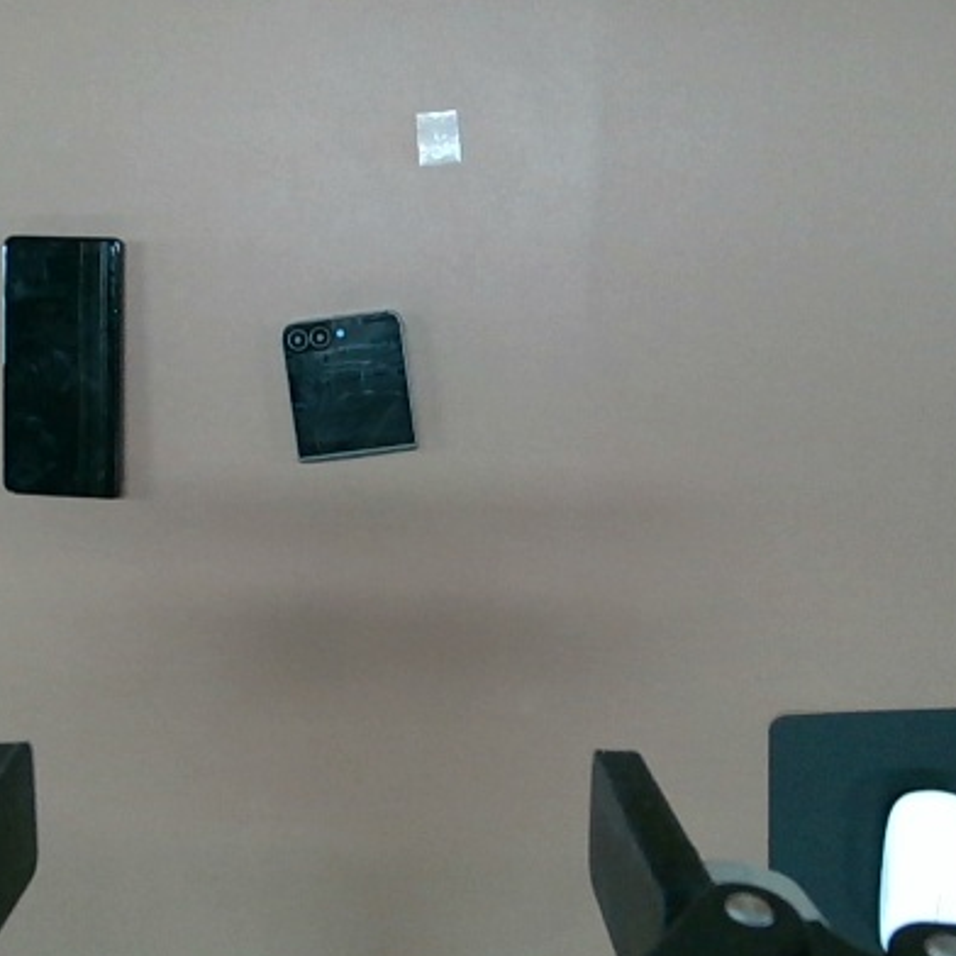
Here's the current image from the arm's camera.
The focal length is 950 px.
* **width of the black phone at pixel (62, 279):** 0.071 m
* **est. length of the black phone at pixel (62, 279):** 0.155 m
